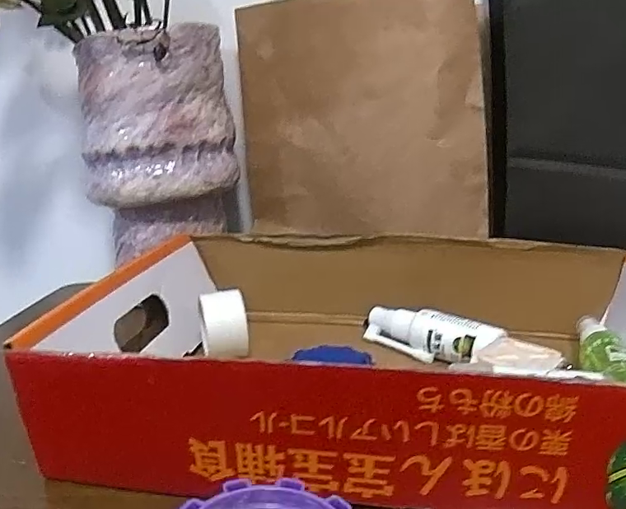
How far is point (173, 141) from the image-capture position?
18.72 inches

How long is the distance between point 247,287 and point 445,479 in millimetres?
272

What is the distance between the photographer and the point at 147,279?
0.386 m

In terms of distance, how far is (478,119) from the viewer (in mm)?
480

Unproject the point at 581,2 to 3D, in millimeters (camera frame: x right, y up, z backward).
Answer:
(197, 200, -402)

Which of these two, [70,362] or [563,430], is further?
[70,362]

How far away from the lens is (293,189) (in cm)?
53.1

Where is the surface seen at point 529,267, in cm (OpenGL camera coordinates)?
(15.2, -0.3, -41.8)

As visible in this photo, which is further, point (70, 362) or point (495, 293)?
point (495, 293)

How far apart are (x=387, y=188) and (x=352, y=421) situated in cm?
30.1

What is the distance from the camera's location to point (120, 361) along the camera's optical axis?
9.23 inches

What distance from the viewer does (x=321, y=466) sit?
0.759 feet

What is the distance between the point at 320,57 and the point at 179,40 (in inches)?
4.56

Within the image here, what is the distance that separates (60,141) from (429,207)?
1.306 feet

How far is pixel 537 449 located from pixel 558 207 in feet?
0.879

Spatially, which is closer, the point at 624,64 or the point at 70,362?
the point at 70,362

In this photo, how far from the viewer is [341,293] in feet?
1.491

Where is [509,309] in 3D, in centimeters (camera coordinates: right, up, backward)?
(14.2, -3.5, -42.9)

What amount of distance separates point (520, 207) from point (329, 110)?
17.4 cm

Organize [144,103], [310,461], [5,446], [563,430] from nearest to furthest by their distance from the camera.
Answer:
[563,430] → [310,461] → [5,446] → [144,103]

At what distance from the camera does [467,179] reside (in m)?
0.484

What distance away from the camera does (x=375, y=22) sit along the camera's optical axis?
484mm

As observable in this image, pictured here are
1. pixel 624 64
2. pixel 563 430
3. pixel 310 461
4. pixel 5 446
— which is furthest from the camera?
pixel 624 64
